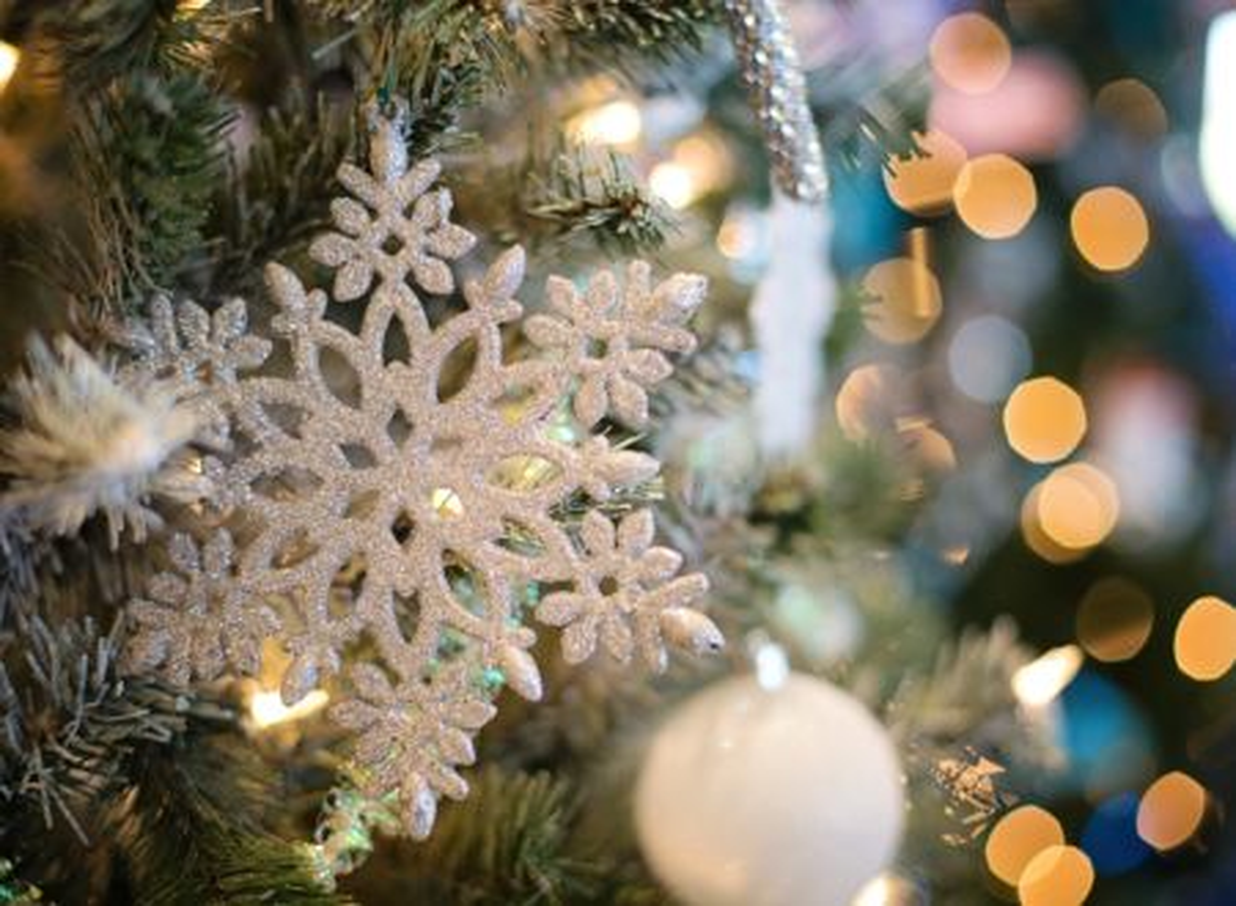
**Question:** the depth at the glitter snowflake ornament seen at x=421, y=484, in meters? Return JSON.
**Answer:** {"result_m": 0.375}

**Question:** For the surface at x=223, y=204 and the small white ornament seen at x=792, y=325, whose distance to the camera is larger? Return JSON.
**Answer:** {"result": "small white ornament seen at x=792, y=325"}

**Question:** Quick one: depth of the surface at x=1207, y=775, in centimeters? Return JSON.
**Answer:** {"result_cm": 70.6}

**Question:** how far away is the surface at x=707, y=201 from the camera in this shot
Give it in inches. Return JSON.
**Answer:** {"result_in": 21.5}

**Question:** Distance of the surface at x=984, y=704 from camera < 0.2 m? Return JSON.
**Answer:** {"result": false}

